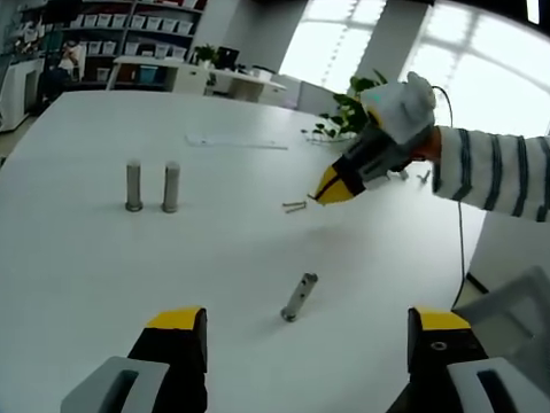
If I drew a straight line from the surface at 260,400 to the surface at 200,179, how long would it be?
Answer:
343 mm.
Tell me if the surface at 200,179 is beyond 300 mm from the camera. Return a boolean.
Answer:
True
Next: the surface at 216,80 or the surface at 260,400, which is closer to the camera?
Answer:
The surface at 260,400.
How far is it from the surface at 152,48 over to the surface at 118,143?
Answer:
4867 mm.
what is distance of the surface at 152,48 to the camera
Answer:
3619 mm.
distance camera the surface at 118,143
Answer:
421 mm.
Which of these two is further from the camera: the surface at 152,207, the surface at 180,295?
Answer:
The surface at 152,207.
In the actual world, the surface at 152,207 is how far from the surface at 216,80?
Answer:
4569 mm.
